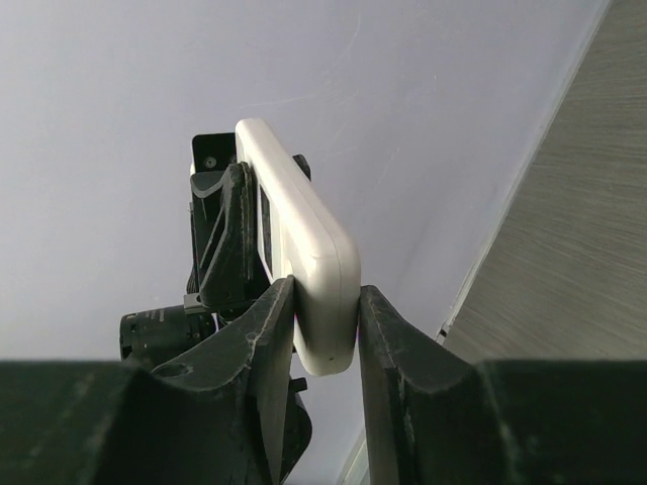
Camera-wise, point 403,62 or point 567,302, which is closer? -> Point 567,302.
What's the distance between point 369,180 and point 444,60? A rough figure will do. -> 0.20 m.
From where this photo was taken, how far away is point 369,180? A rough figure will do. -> 0.64 m.
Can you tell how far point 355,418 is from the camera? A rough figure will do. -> 0.75 m.
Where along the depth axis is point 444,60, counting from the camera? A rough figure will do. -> 0.62 m.
